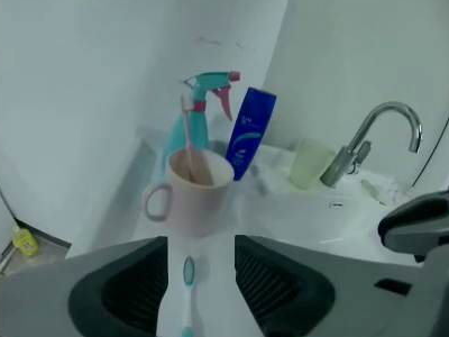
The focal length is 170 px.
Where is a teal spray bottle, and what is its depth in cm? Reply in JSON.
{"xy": [200, 110], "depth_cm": 25.3}
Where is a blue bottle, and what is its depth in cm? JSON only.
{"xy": [252, 133], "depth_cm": 29.0}
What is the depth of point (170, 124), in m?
0.37
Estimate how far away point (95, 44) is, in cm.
29.1
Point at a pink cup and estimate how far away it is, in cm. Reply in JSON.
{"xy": [198, 194], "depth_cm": 17.2}
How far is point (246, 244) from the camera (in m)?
0.08
